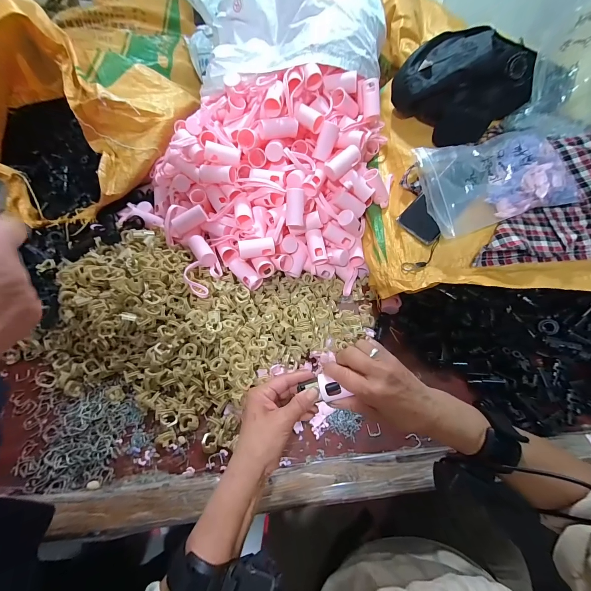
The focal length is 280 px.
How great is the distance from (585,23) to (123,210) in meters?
0.84

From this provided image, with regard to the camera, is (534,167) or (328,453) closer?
(328,453)

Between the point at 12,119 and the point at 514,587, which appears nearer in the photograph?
the point at 514,587

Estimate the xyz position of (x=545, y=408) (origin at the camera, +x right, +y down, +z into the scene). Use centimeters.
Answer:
(38.0, 17.2, 42.0)

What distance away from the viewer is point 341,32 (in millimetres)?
482

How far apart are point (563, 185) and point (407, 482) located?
0.51 m

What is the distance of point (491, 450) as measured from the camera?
0.886ft

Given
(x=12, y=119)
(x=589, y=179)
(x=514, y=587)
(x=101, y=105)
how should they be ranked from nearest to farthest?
(x=514, y=587), (x=589, y=179), (x=101, y=105), (x=12, y=119)

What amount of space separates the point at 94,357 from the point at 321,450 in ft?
1.26

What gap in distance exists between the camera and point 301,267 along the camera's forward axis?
536 millimetres

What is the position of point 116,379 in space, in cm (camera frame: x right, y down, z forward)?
(-28.8, 13.5, 44.5)

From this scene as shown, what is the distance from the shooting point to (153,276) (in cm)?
46.0

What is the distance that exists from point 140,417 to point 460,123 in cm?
72.1

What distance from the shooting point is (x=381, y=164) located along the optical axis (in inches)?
23.29

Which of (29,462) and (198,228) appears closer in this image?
(29,462)

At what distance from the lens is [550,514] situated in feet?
0.90

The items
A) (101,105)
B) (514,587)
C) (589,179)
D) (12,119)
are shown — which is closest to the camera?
(514,587)

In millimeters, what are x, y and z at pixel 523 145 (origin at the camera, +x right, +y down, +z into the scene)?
(380, -249, 460)

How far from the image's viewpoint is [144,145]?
570 mm

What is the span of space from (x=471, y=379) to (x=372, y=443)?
193 mm

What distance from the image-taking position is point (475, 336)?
1.519ft

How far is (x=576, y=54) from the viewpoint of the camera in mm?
446

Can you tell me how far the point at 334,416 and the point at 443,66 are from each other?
0.62 metres
